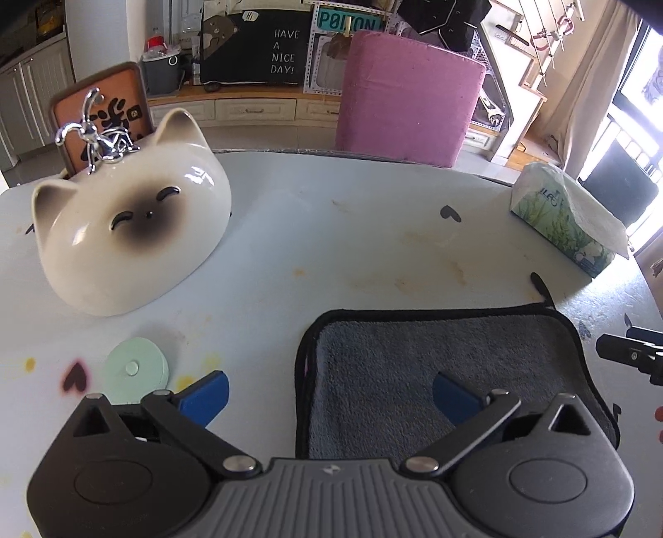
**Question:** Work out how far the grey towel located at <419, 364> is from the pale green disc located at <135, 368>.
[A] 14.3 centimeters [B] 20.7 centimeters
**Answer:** [B]

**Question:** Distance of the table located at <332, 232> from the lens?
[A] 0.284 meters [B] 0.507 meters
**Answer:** [A]

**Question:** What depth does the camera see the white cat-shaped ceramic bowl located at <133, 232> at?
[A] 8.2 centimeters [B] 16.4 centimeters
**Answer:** [B]

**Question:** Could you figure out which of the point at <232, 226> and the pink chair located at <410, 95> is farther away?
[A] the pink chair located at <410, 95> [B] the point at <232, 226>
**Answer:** [A]

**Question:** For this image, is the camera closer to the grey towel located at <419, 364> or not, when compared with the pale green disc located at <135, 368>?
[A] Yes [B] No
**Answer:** [B]

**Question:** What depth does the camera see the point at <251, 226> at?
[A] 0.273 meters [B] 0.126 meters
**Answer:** [A]

